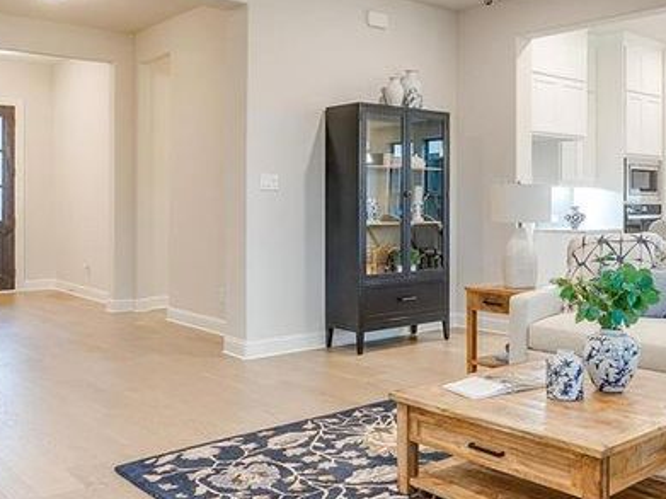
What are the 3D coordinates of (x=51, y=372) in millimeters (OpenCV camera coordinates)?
(-1727, 752, 5137)

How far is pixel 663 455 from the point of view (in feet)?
8.04

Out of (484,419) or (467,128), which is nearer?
(484,419)

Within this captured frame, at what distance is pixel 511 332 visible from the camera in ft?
13.7

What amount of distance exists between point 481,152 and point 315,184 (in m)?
1.53

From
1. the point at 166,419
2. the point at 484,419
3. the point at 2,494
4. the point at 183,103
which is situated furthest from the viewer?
the point at 183,103

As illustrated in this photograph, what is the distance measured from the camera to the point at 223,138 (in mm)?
6172

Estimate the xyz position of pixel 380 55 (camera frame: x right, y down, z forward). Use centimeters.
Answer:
(40, -156, 596)

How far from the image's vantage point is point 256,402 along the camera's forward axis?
425 cm

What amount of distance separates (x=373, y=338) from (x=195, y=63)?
286cm

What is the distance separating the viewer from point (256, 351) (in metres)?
5.41

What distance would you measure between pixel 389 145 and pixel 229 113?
1174mm

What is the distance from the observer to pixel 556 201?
23.5ft

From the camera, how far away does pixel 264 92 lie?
17.7 feet

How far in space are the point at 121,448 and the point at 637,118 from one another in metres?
5.77

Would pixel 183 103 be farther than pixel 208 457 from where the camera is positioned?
Yes

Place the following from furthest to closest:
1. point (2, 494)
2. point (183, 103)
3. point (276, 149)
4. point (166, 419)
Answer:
point (183, 103) > point (276, 149) > point (166, 419) > point (2, 494)

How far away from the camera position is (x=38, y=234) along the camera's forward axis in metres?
9.49

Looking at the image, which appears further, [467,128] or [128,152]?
[128,152]

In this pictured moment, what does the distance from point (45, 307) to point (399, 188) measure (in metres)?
4.26

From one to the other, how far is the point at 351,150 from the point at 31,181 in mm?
5414

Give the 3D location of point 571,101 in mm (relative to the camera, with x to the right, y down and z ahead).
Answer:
(2171, -1347, 6554)

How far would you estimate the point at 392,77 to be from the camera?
6011 mm
